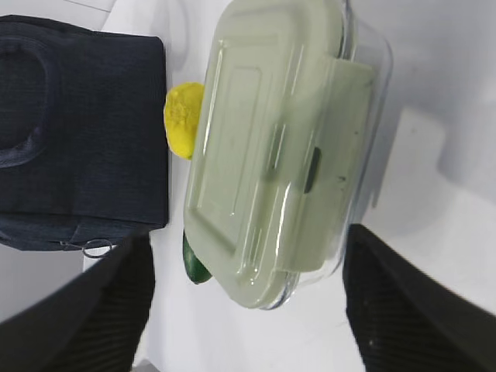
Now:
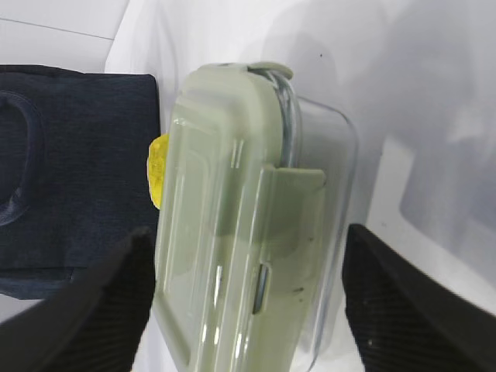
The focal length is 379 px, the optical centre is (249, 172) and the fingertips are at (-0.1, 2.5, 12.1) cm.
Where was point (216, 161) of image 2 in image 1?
[272, 66]
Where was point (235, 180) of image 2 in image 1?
[293, 80]
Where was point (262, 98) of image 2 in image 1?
[326, 0]
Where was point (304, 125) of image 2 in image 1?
[356, 31]
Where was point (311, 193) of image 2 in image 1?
[360, 87]
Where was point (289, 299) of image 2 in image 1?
[334, 184]
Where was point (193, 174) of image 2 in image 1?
[239, 89]
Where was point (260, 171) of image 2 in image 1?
[322, 60]
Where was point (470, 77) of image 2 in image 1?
out of view
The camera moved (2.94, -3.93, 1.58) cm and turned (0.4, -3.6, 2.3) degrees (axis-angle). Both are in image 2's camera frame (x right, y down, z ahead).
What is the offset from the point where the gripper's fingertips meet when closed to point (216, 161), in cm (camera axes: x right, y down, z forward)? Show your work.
In image 1: (272, 66)
Lens distortion: small
Corrected for the turn = (272, 66) rotated by (-0.4, 3.6, -2.3) degrees = (292, 67)
Parallax in y = 67 - 161 = -94 px
Pixels from centre = 67 - 172 = -105 px
Depth = (focal length * move down - pixels from centre * move ahead) / parallax = (379 * (-3.93) - (-105) * 1.58) / (-94) = (-1489.47 - (-165.9)) / (-94) = -1323.57 / (-94) = 14.1 cm
Right of the camera = (x - centre x) * depth / focal length = (216 - 249) * 14.1 / 379 = -1.2 cm
Down from the camera = (y - centre y) * depth / focal length = (161 - 172) * 14.1 / 379 = -0.4 cm
From the fingertips = (right, down, depth) - fingertips = (-1.2, -0.4, 14.1) - (-0.1, 2.5, 12.1) = (-1.1, -2.9, 2.0) cm
Between the fingers? no
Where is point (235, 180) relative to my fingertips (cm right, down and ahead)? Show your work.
In image 1: (293, 80)
Lens distortion: small
Corrected for the turn = (293, 80) rotated by (-0.4, 3.6, -2.3) degrees = (314, 80)
Parallax in y = 80 - 180 = -100 px
Pixels from centre = 80 - 172 = -92 px
Depth = (focal length * move down - pixels from centre * move ahead) / parallax = (379 * (-3.93) - (-92) * 1.58) / (-100) = (-1489.47 - (-145.36)) / (-100) = -1344.11 / (-100) = 13.4 cm
Right of the camera = (x - centre x) * depth / focal length = (235 - 249) * 13.4 / 379 = -0.5 cm
Down from the camera = (y - centre y) * depth / focal length = (180 - 172) * 13.4 / 379 = 0.3 cm
From the fingertips = (right, down, depth) - fingertips = (-0.5, 0.3, 13.4) - (-0.1, 2.5, 12.1) = (-0.4, -2.2, 1.3) cm
Between the fingers? no
